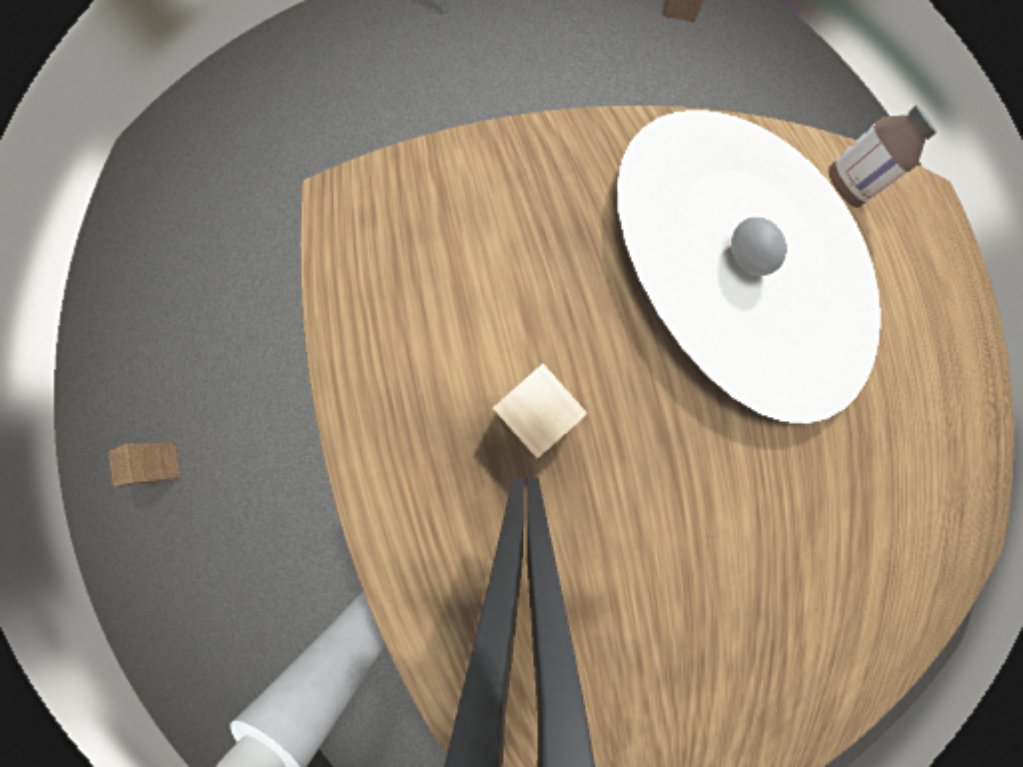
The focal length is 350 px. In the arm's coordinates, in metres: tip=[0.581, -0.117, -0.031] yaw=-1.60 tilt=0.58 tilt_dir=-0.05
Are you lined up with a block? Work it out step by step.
Block: pixel (540, 410)
Spot straight below the gripper: (523, 474)
Error right in the picture ≈ 0.007 m
Error up in the picture ≈ 0.035 m
Picture right, in the arm's axes = (cos(yaw), sin(yaw)) = (cos(-1.60), sin(-1.60)) = (-0.029, -1.000)
Picture up, in the arm's axes = (-sin(yaw), cos(yaw)) = (1.000, -0.029)
Move = error right × picture right + error up × picture up = 0.007 × (-0.029, -1.000) + 0.035 × (1.000, -0.029) = (0.035, -0.008) m
Target = tip + move = (0.581, -0.117) + (0.035, -0.008) = (0.616, -0.125) m
Length of the move = √(0.035² + (-0.008)²) = 0.036 m
Lined up (within 0.02 m)? 0.036 ≥ 0.02, so no
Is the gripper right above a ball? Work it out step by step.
Ball: pixel (758, 246)
Spot straight below the gripper: (523, 474)
Error right in the picture ≈ 0.142 m
Error up in the picture ≈ 0.131 m
Picture right, in the arm's axes = (cos(yaw), sin(yaw)) = (cos(-1.60), sin(-1.60)) = (-0.029, -1.000)
Picture up, in the arm's axes = (-sin(yaw), cos(yaw)) = (1.000, -0.029)
Move = error right × picture right + error up × picture up = 0.142 × (-0.029, -1.000) + 0.131 × (1.000, -0.029) = (0.127, -0.146) m
Target = tip + move = (0.581, -0.117) + (0.127, -0.146) = (0.708, -0.263) m
Length of the move = √(0.127² + (-0.146)²) = 0.194 m
Lined up (within 0.02 m)? 0.194 ≥ 0.02, so no
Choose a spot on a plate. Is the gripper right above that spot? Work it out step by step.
Plate: pixel (732, 314)
Spot straight below the gripper: (523, 474)
Error right in the picture ≈ 0.135 m
Error up in the picture ≈ 0.096 m
Picture right, in the arm's axes = (cos(yaw), sin(yaw)) = (cos(-1.60), sin(-1.60)) = (-0.029, -1.000)
Picture up, in the arm's axes = (-sin(yaw), cos(yaw)) = (1.000, -0.029)
Move = error right × picture right + error up × picture up = 0.135 × (-0.029, -1.000) + 0.096 × (1.000, -0.029) = (0.092, -0.138) m
Target = tip + move = (0.581, -0.117) + (0.092, -0.138) = (0.673, -0.255) m
Length of the move = √(0.092² + (-0.138)²) = 0.166 m
Lined up (within 0.02 m)? 0.166 ≥ 0.02, so no
